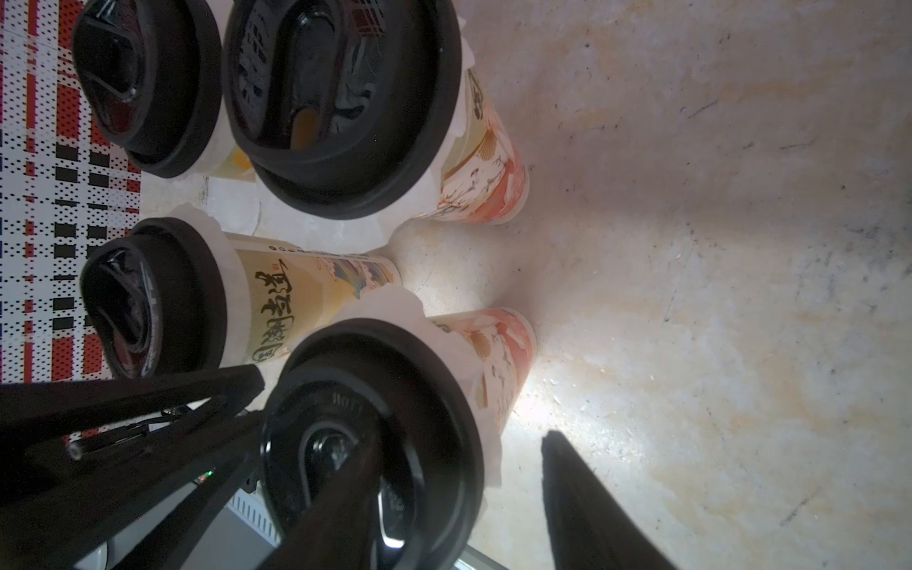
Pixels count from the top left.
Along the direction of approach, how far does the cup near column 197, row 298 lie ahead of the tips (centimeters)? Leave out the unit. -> 6.8
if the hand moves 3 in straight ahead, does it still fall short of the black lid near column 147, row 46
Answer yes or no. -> Yes
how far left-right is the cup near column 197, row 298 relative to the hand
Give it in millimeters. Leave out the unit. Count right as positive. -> -126
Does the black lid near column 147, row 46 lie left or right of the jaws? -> left
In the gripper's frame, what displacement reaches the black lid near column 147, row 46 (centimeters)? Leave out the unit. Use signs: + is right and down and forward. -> [-14.4, -11.2, 11.0]
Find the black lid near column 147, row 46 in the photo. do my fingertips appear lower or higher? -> Lower
